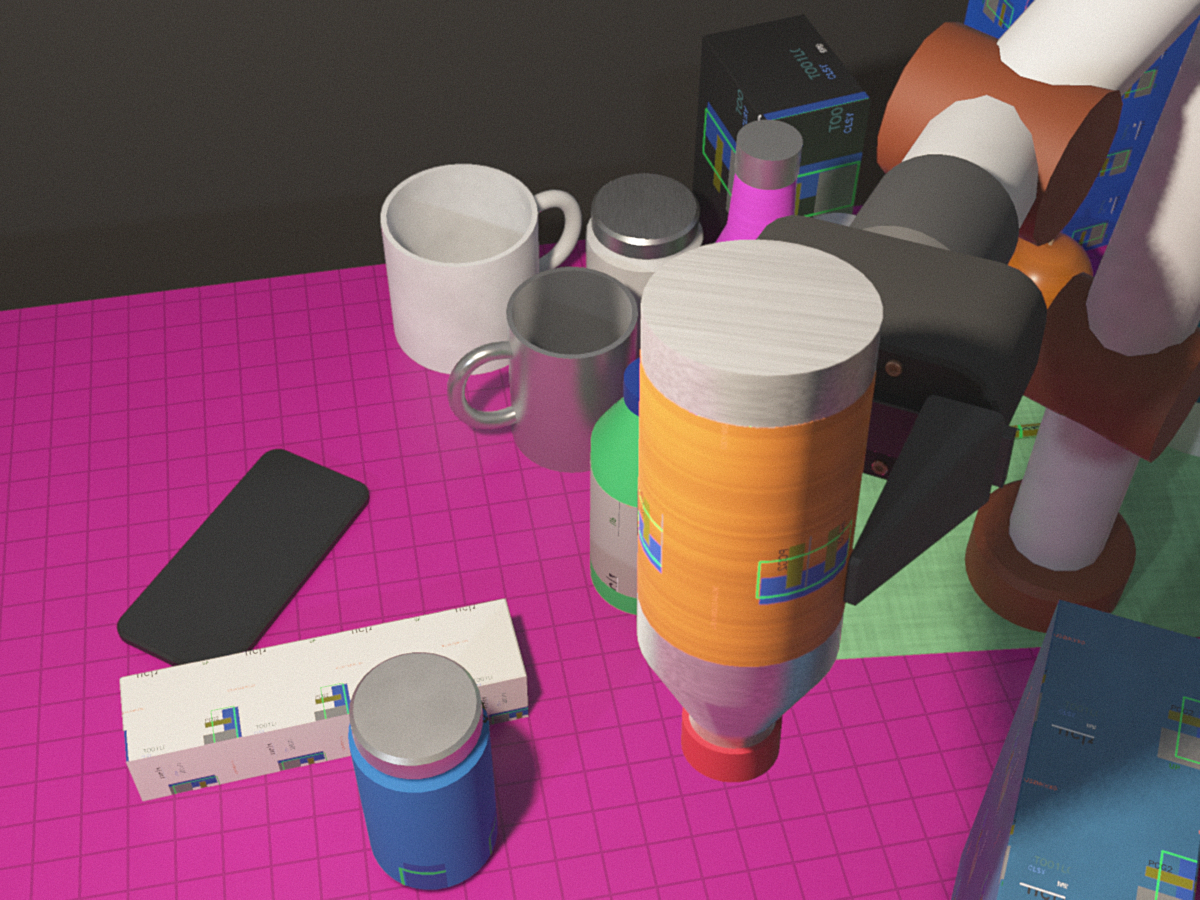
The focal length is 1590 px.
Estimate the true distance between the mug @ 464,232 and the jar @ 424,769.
Approximately 42.1 cm
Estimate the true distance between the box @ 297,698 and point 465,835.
Approximately 11.3 cm
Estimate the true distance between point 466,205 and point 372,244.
Approximately 43.9 cm
